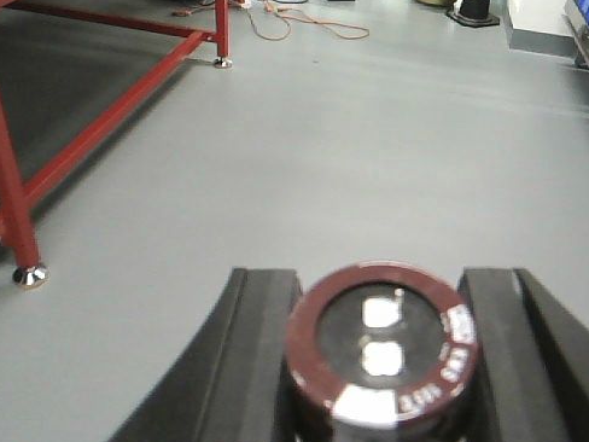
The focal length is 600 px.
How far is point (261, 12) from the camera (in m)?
2.99
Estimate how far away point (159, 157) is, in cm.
193.4
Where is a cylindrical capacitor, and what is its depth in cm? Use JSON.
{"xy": [383, 344], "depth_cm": 9.7}
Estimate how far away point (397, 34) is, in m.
2.96
